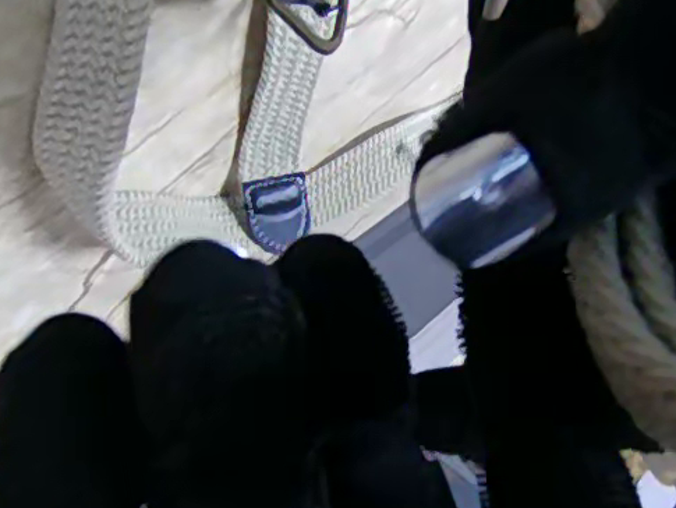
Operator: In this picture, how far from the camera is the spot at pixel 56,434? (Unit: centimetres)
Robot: 8.9 cm.
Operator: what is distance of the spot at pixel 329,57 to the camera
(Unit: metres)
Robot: 0.363 m.
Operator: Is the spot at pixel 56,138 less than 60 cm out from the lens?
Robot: Yes.
